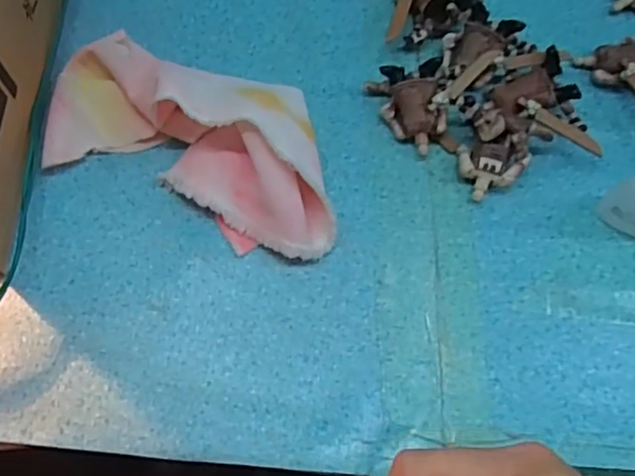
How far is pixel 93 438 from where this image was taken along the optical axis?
0.34 meters

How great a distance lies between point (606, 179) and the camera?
1.378 ft

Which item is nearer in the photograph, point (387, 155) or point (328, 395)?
point (328, 395)

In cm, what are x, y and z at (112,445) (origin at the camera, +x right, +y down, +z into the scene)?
(-11.5, 11.7, 33.7)

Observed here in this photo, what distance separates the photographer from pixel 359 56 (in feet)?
1.44

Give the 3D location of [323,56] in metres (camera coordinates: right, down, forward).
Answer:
(0.004, -0.130, 0.437)

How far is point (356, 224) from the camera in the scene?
39.5 centimetres

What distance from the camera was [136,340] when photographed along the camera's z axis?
35.6 cm

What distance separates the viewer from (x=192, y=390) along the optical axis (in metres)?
0.35

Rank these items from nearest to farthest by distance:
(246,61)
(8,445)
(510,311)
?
(8,445), (510,311), (246,61)

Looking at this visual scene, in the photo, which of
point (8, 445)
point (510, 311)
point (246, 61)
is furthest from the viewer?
point (246, 61)

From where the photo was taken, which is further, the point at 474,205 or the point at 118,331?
the point at 474,205

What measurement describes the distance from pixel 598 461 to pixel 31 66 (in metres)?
0.41

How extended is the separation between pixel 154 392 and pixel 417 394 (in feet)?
0.49

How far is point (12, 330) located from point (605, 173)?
15.14 inches

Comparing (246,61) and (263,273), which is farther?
(246,61)

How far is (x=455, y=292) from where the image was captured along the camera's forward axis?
15.18 inches

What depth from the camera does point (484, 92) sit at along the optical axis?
1.415 ft

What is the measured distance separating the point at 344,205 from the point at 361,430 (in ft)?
0.45

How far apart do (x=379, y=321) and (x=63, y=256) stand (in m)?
0.20

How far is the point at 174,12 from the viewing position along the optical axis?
17.32 inches

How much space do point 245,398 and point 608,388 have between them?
0.20m

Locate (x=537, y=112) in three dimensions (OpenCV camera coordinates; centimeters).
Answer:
(13.7, -8.1, 41.2)
